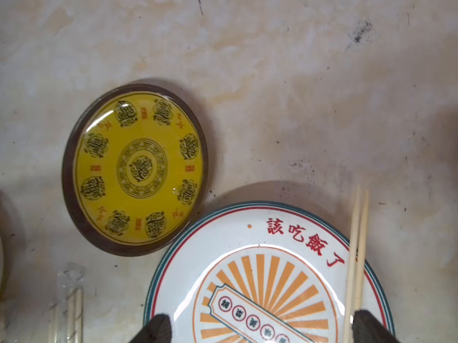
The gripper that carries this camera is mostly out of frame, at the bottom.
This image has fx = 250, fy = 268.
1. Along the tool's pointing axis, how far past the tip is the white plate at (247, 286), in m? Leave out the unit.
0.104
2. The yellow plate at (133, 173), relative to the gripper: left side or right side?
left
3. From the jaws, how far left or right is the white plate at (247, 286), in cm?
left 1.2
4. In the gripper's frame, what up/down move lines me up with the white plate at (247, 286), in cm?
down 8.4
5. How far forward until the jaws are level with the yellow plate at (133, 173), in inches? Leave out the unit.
6.8
